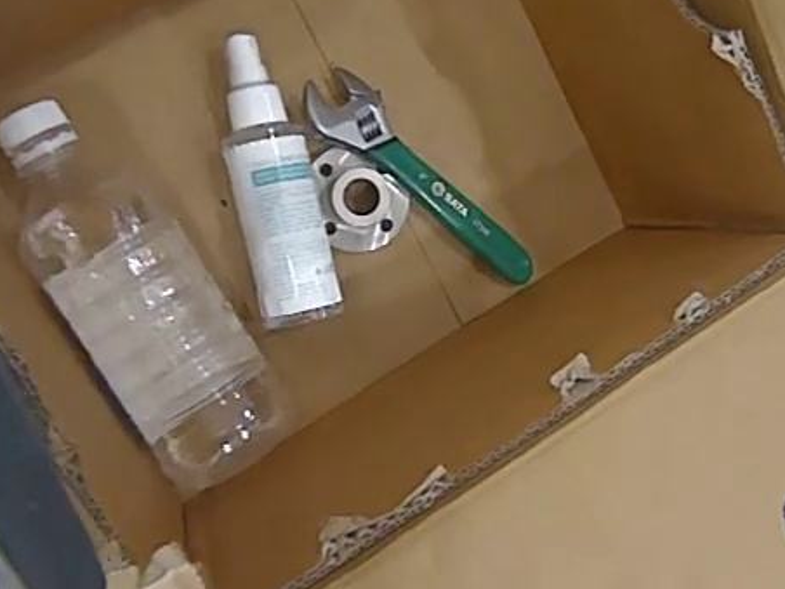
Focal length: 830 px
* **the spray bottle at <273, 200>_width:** 3.8 cm
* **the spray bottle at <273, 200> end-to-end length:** 13.4 cm
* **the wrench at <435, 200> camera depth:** 42.0 cm
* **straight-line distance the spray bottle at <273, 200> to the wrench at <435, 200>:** 8.5 cm
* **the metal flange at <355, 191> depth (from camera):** 41.7 cm
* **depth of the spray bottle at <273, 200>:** 37.9 cm
